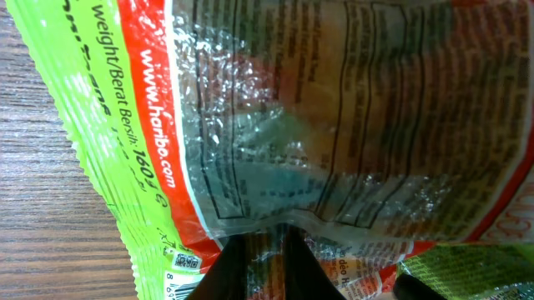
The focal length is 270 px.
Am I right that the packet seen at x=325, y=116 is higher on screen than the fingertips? yes
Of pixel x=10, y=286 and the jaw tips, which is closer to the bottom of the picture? pixel x=10, y=286
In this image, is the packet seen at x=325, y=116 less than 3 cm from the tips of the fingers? no
